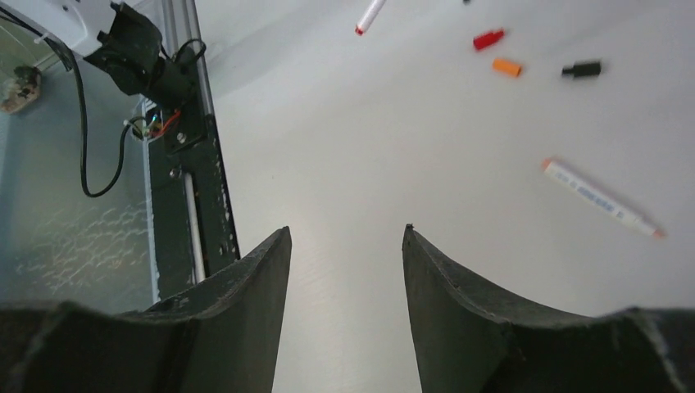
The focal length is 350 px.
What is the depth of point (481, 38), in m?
0.411
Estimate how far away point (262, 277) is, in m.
0.100
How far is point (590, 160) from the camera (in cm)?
33.7
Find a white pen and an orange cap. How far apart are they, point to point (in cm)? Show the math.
White pen: pixel (560, 173), depth ≈ 33.8 cm
Orange cap: pixel (502, 65), depth ≈ 39.2 cm
Offset across the image ≈ 12.8 cm
Depth offset = 39.2 − 33.8 = 5.4 cm
Straight-line distance = √(offset across the image² + depth offset²) = √(12.8² + 5.4²) = 13.9 cm
